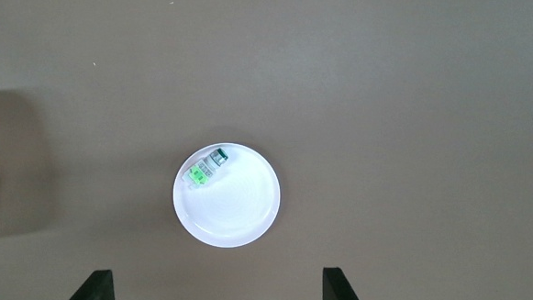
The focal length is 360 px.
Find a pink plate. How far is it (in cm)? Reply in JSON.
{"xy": [239, 210], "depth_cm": 62.9}
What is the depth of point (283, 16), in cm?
59.0
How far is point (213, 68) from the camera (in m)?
0.60
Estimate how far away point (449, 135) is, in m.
0.61
